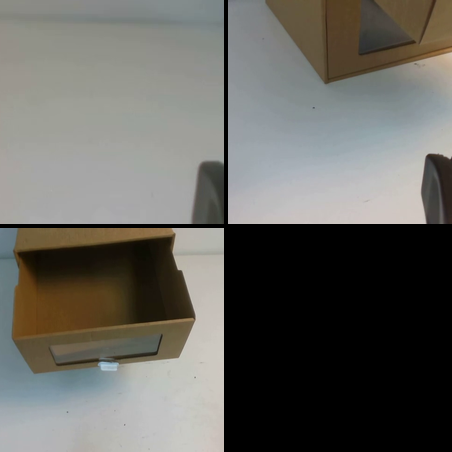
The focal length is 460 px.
sensor-to-spot at (x=27, y=66) distance (inches) = 22.4
viewer distance to the spot at (x=84, y=71) (inches) = 22.5
line length the spot at (x=84, y=71) to the spot at (x=145, y=120) (inches) = 5.1
farther one between the spot at (x=182, y=99) and the spot at (x=101, y=216) = spot at (x=182, y=99)
depth to the spot at (x=145, y=120) (inches) = 18.8
the spot at (x=83, y=153) distance from viewpoint (inches) = 16.3
distance between the spot at (x=182, y=99) and the spot at (x=27, y=66) (inches) = 7.7
the spot at (x=116, y=184) / the spot at (x=83, y=153) distance (inches) = 1.9
